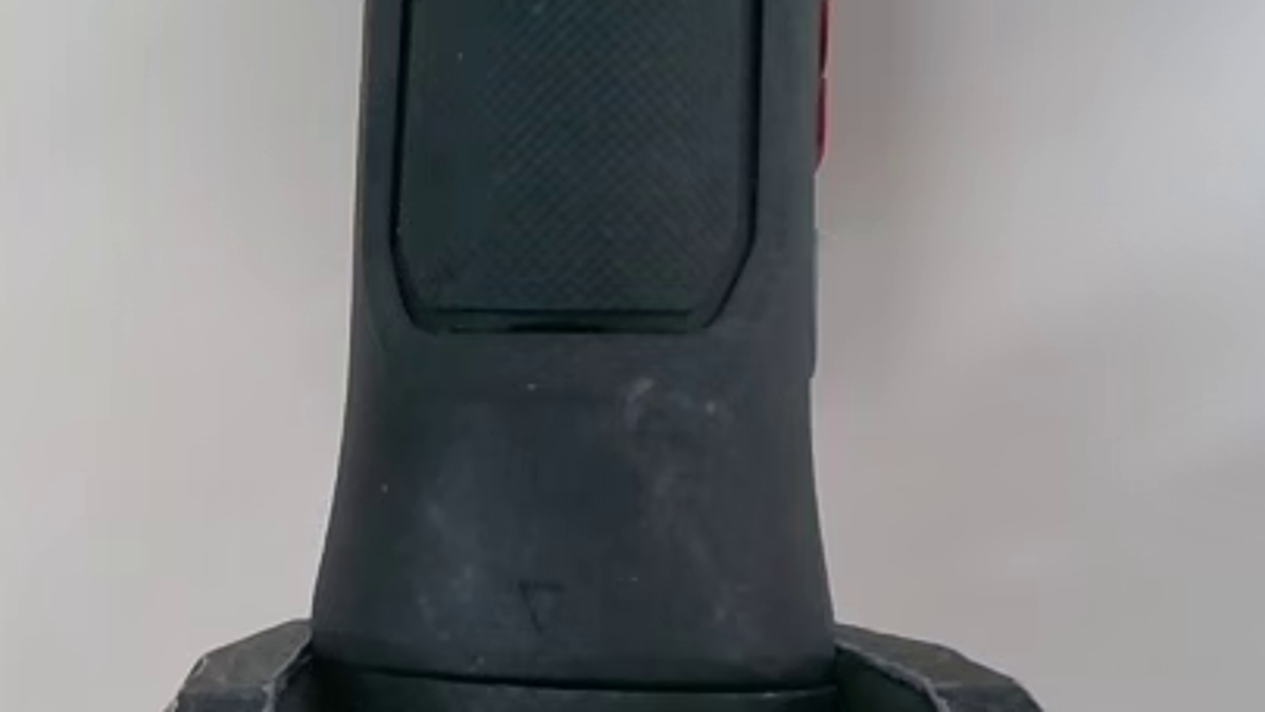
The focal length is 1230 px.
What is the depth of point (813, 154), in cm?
8.2
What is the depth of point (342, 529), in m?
0.08
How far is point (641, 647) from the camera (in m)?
0.08
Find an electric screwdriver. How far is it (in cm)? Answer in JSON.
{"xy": [573, 623], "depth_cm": 7.6}
